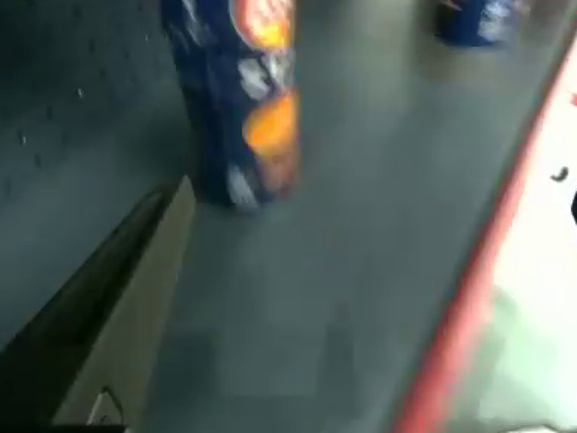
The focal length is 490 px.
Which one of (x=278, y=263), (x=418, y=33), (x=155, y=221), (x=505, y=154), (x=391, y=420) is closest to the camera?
(x=155, y=221)

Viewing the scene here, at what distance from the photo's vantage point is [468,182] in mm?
352

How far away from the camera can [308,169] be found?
0.368m

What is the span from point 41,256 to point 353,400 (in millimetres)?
220

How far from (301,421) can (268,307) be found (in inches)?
2.79

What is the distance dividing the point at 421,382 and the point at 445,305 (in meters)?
0.051

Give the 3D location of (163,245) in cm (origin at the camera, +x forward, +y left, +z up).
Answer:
(11.1, 2.7, -0.6)

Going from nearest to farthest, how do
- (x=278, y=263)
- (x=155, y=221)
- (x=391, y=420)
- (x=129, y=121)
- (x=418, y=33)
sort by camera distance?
(x=155, y=221) → (x=391, y=420) → (x=278, y=263) → (x=129, y=121) → (x=418, y=33)

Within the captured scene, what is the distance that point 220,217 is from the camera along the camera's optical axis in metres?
0.349

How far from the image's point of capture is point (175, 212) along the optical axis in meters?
0.119

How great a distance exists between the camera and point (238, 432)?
27.0cm

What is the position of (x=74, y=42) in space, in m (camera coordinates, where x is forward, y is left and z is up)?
(0.348, 0.141, 0.116)

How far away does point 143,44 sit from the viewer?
1.308ft

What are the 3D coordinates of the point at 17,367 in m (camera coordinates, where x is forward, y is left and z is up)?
(0.076, 0.039, -0.022)

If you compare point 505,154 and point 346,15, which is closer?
point 505,154

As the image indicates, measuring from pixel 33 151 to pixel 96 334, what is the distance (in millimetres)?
315

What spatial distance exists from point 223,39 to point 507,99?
273 mm

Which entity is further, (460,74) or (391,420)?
(460,74)

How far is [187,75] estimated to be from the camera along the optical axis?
25.9cm

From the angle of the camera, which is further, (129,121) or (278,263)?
(129,121)

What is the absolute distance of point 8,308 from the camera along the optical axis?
320 mm

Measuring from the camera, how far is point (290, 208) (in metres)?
0.350
